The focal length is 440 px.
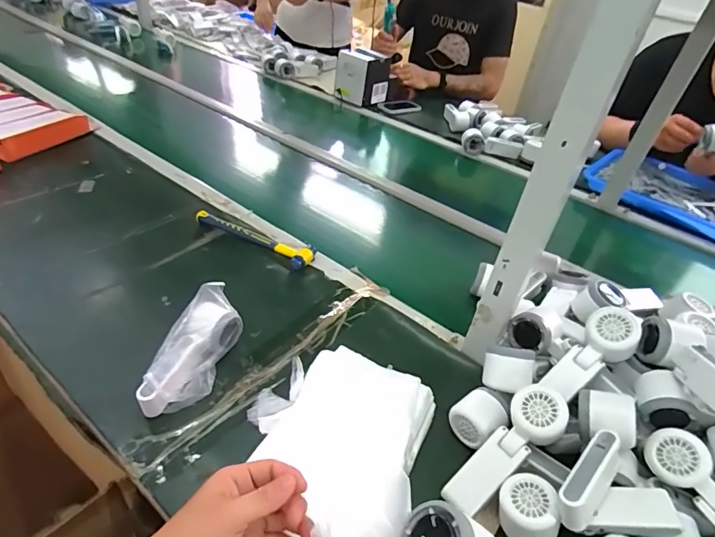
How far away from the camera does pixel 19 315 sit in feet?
2.10

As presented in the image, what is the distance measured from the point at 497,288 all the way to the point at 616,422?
0.634ft

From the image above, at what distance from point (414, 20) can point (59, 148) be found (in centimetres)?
132.0

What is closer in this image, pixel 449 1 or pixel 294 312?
pixel 294 312

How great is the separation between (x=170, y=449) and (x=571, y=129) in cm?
54.4

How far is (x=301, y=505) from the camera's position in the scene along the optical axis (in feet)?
1.18

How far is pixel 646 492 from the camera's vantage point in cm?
44.9

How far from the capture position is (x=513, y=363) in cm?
54.0

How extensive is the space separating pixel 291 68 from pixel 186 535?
1.52 m

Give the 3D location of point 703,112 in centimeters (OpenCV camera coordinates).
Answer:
(98.4, -44.3, 129.3)

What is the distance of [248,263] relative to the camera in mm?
767

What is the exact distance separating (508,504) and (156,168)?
95.0cm

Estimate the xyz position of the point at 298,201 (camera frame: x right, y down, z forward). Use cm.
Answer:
(-31.8, -36.0, 238.1)

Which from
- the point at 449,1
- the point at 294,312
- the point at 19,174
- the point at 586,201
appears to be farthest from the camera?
the point at 449,1

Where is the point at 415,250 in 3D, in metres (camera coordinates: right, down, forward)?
(0.317, -0.097, 2.445)

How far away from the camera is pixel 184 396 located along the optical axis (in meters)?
0.54

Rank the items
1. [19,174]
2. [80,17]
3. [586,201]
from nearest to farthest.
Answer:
[19,174]
[586,201]
[80,17]

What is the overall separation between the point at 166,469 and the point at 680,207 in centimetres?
121.6

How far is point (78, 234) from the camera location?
76.9 centimetres

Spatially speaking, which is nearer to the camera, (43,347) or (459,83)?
(43,347)

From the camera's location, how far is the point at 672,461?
46.8cm

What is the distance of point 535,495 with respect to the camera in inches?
17.54

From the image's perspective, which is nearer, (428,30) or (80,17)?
(428,30)
